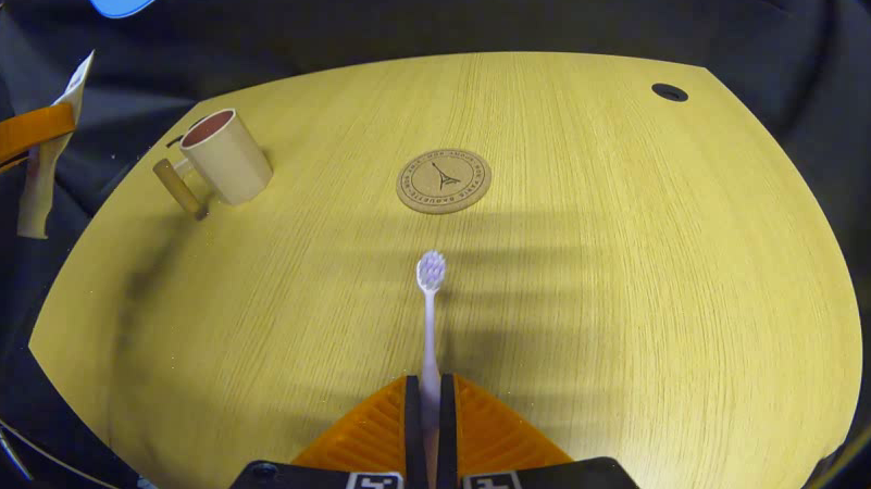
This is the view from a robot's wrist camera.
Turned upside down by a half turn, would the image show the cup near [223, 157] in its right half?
yes
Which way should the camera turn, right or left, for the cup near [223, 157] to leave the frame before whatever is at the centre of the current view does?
right
